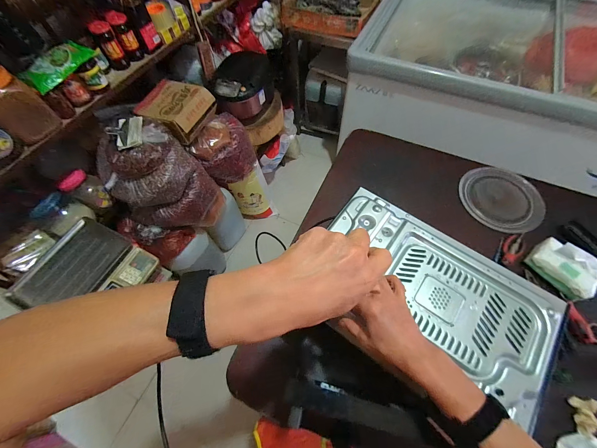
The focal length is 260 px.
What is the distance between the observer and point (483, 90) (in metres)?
1.106

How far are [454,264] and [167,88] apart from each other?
122.7 cm

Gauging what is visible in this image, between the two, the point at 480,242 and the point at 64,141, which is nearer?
the point at 480,242

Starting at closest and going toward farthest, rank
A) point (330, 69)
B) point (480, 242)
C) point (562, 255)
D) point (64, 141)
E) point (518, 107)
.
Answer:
1. point (562, 255)
2. point (480, 242)
3. point (64, 141)
4. point (518, 107)
5. point (330, 69)

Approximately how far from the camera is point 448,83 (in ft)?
3.756

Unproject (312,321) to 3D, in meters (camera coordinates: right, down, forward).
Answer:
(0.013, 0.086, 0.225)

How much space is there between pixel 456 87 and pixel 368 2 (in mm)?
689

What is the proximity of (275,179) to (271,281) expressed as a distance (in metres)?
1.722

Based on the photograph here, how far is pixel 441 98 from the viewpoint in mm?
1197

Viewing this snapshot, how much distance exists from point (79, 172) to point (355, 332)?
117.1 centimetres

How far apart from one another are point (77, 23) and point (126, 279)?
1047mm

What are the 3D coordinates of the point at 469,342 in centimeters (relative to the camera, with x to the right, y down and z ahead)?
(28.0, 19.5, 41.9)

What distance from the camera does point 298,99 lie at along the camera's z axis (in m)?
1.795

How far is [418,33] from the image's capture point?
173.5cm

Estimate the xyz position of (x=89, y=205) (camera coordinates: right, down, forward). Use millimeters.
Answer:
(-843, -76, 1036)

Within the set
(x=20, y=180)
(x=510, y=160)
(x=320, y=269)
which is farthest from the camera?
(x=510, y=160)

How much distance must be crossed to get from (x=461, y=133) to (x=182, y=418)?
80.69 inches

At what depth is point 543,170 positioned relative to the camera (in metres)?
1.152

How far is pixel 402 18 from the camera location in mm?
1678

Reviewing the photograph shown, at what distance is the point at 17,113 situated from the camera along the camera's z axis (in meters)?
0.762

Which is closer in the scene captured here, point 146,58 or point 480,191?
point 480,191

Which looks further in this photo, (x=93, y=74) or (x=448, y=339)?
(x=93, y=74)

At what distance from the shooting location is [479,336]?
0.424 m
